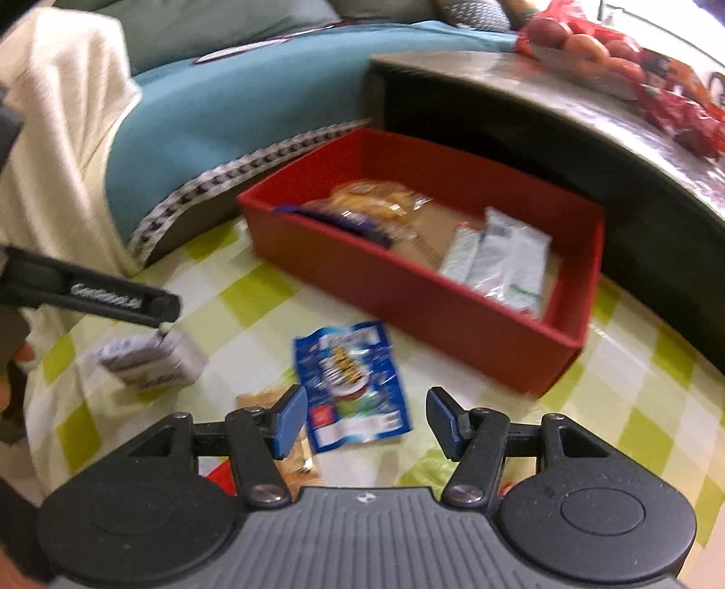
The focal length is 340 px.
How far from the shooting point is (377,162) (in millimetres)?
366

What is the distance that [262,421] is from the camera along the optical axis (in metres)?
0.095

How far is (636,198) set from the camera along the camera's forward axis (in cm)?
20.7

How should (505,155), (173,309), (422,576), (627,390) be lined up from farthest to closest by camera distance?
1. (505,155)
2. (627,390)
3. (173,309)
4. (422,576)

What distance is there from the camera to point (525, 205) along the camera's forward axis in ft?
0.963

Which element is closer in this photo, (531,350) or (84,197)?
(531,350)

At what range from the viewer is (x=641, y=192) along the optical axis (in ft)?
0.651

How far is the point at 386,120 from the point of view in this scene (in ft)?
1.289

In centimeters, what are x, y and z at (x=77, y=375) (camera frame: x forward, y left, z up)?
(23.8, 28.3, -5.9)

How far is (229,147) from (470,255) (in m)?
0.249

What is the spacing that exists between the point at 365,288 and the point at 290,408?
0.478 ft

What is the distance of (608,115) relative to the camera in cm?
24.2

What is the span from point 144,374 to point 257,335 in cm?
9.6

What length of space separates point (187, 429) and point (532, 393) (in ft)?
0.684

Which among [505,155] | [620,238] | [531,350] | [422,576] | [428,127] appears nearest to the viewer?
[422,576]

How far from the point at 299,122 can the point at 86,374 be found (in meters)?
0.342

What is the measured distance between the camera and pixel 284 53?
32.5cm

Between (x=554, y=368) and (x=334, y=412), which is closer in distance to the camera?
(x=554, y=368)

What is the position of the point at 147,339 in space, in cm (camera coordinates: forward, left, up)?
(19.3, 14.6, -1.6)

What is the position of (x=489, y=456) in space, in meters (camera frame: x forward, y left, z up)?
(0.070, -0.029, -0.033)

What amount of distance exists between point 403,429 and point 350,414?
1.35 inches

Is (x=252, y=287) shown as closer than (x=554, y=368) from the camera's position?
No

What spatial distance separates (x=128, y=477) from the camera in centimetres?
5.1
